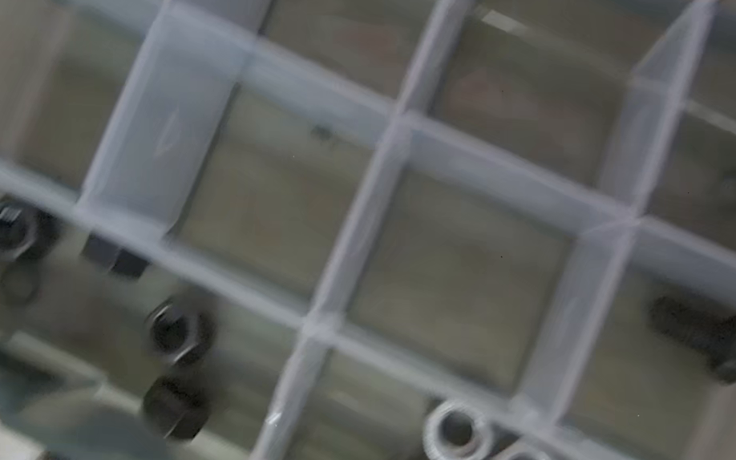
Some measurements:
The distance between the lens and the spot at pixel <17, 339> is 219 mm.
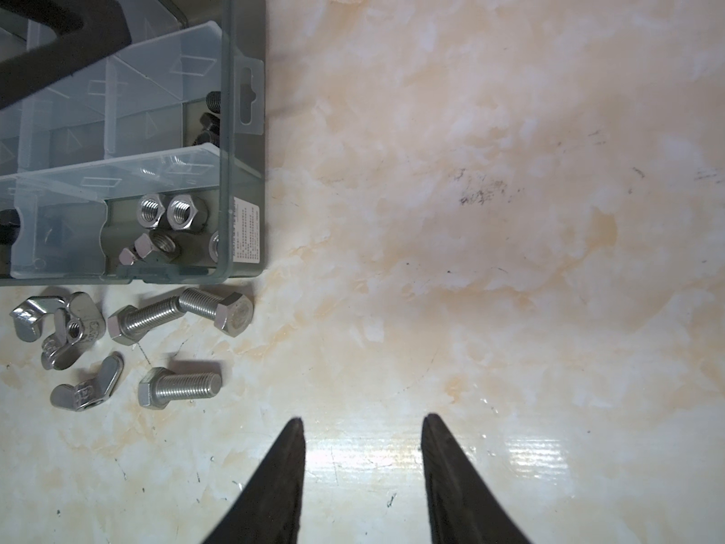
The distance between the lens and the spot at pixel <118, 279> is 189 mm.
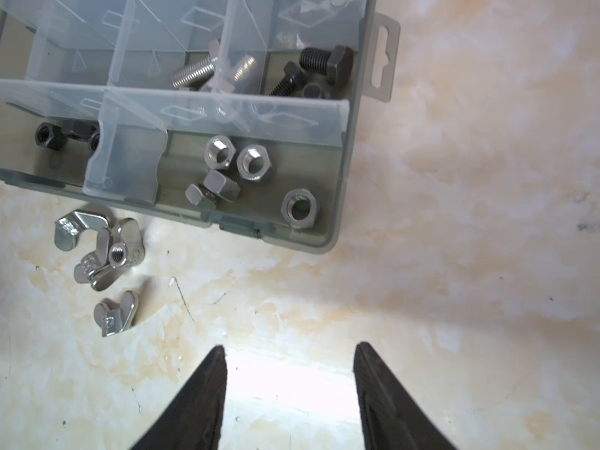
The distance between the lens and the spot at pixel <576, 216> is 145 mm.
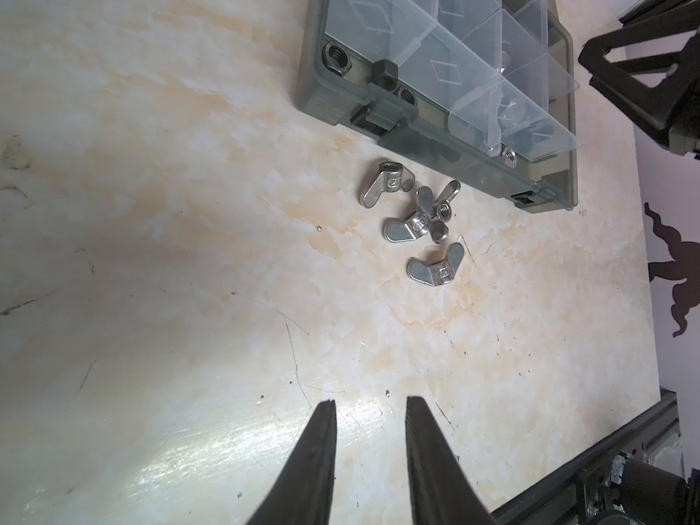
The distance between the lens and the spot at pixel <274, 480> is 178 mm.
